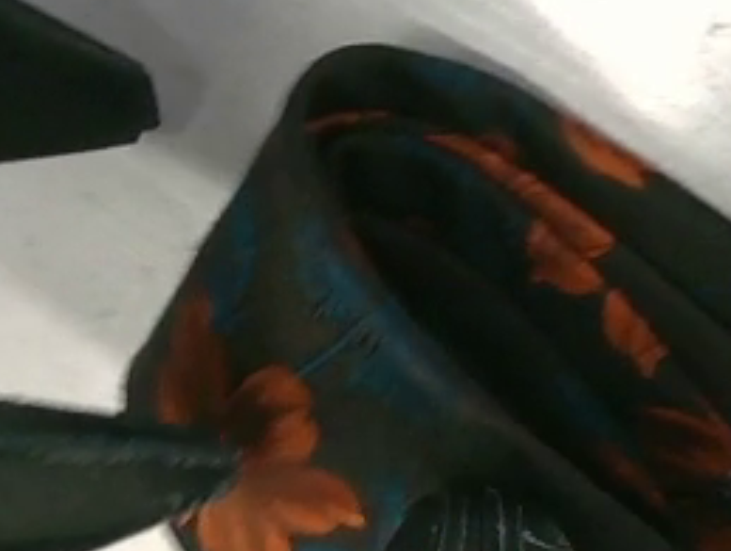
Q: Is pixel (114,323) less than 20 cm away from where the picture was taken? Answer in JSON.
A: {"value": false}
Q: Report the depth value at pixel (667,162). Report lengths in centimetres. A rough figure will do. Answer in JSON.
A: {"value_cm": 17}
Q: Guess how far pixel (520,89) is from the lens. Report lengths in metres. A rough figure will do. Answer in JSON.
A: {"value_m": 0.18}
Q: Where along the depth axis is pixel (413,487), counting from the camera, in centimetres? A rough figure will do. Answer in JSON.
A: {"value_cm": 15}
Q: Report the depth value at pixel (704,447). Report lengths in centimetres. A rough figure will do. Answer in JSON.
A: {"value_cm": 17}
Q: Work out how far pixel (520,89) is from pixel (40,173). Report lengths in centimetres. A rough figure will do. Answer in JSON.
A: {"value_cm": 10}
